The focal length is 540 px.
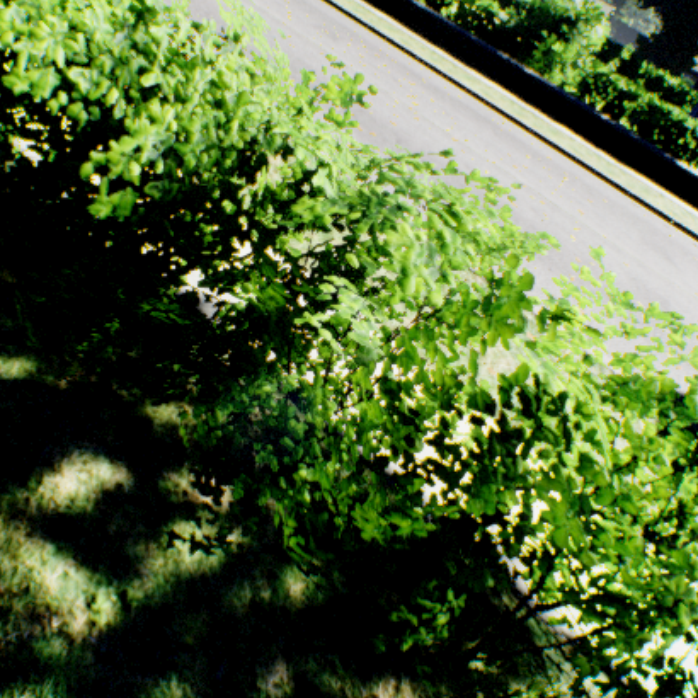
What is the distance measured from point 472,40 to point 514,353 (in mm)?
14468

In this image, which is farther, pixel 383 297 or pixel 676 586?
pixel 383 297

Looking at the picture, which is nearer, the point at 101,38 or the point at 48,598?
the point at 101,38

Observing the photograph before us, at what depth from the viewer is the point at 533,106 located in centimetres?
1557

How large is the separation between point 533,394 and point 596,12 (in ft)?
60.2

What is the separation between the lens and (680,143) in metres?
15.6

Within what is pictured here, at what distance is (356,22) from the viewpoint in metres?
13.7

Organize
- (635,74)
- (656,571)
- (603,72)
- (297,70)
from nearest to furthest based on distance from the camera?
(656,571), (297,70), (603,72), (635,74)

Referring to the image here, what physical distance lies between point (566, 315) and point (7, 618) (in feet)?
8.01

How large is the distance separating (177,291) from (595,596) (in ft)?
8.91

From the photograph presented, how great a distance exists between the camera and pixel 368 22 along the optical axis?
13781 millimetres

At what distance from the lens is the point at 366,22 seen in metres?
13.7

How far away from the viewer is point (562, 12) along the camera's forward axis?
1609 centimetres

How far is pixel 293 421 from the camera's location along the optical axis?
2112 mm

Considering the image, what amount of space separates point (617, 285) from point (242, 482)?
7.11 meters

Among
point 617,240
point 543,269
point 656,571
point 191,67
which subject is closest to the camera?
point 191,67

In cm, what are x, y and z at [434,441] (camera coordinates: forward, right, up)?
(178, 27, -28)

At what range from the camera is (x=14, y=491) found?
238cm

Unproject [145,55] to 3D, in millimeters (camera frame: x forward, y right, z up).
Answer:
(1932, -766, 1108)

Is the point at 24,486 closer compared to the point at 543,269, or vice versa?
the point at 24,486

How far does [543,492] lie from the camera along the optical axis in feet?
5.25

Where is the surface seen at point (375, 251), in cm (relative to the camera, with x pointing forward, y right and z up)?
(271, 13, 50)

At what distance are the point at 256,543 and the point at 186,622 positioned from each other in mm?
466
